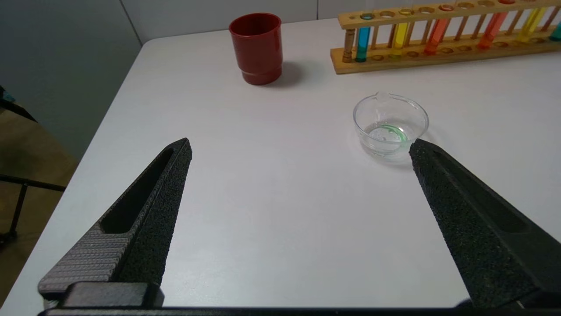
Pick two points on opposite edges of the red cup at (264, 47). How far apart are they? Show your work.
Real size ≈ 7.3 cm
Endpoints: (234, 49), (281, 47)
Apparent size = √((281 − 234)² + (49 − 47)²) = 47 px
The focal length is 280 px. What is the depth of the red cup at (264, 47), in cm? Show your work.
Depth = focal length × real size / apparent size = 280 × 7.3 / 47 = 43.5 cm
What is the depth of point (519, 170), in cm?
32.6
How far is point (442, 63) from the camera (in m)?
0.475
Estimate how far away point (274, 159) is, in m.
0.372
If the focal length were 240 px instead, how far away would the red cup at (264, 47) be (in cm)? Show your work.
Depth = focal length × real size / apparent size = 240 × 7.3 / 47 = 37.3 cm
